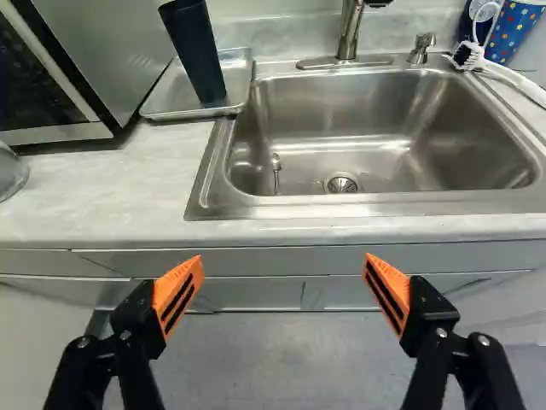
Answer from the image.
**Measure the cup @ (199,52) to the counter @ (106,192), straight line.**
About 0.319 m, straight-line.

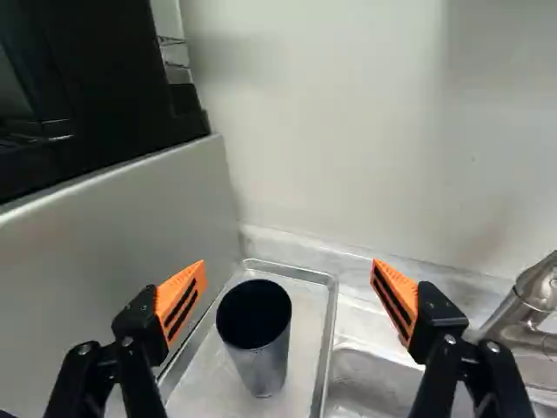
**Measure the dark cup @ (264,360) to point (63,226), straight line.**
About 0.227 m, straight-line.

